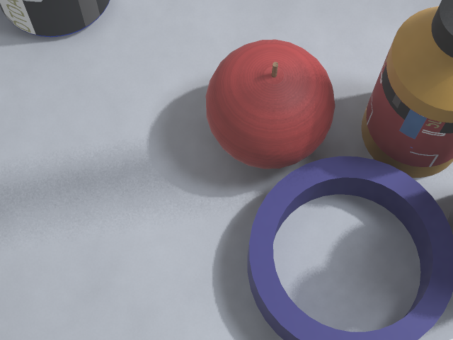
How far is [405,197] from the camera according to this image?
0.379 meters

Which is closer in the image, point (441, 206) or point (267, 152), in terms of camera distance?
point (267, 152)

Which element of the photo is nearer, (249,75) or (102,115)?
(249,75)

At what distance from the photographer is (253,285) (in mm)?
368

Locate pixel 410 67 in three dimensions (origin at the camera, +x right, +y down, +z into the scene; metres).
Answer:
(0.080, -0.044, 0.337)

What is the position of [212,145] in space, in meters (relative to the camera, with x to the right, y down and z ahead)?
(-0.007, -0.013, 0.414)

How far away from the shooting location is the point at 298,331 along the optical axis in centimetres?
35.4

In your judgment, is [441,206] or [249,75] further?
[441,206]

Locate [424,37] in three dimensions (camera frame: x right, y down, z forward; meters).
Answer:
(0.085, -0.056, 0.331)

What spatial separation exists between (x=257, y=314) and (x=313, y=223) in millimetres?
55

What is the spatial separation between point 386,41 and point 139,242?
0.590ft

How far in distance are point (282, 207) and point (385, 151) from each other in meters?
0.064

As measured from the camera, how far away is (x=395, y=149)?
38.8 cm

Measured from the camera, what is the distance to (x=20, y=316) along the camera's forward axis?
37.8 centimetres

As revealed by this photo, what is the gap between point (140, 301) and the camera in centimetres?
38.2

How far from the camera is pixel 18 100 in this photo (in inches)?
16.66

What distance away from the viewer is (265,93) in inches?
14.19

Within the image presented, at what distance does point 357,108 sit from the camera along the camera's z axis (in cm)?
42.4

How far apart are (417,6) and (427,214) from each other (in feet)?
0.455

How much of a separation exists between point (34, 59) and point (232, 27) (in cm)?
11.3

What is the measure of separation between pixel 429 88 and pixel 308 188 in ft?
0.260
